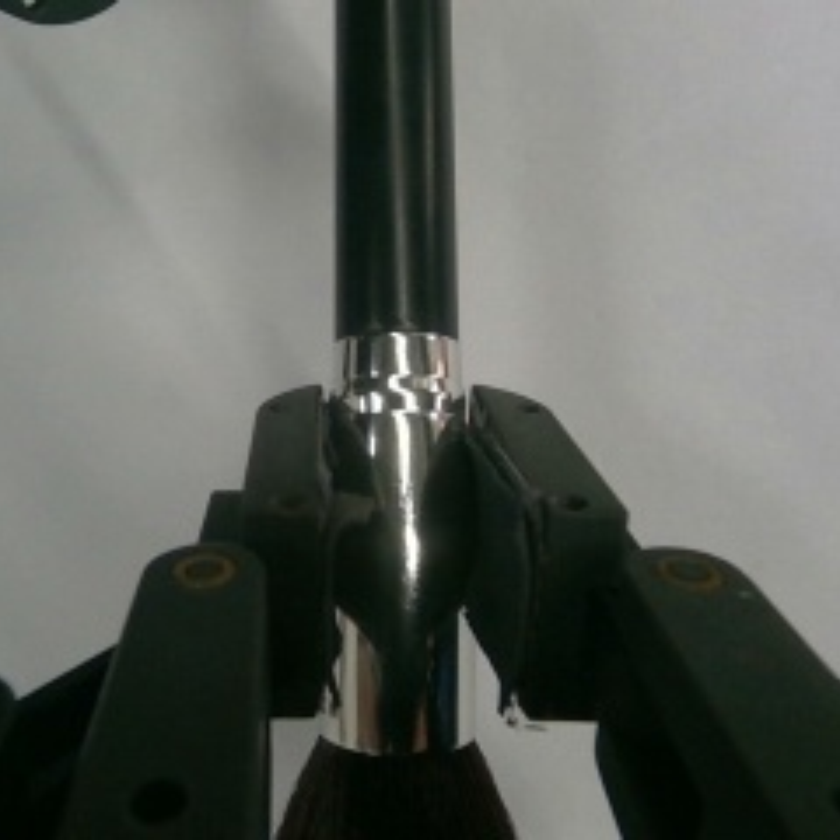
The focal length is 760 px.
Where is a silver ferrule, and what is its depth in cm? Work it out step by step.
Pixel: (397, 698)
Edges: (397, 334), (397, 754)
Span in pixels = 754 - 334 = 420 px
True span ≈ 4.9 cm
Depth = focal length * true span / span in pixels = 760 * 4.9 / 420 = 8.9 cm
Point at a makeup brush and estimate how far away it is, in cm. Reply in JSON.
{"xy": [428, 785], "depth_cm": 8.1}
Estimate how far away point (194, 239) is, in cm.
17.2
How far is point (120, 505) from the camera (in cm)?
16.6
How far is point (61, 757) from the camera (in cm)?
6.6
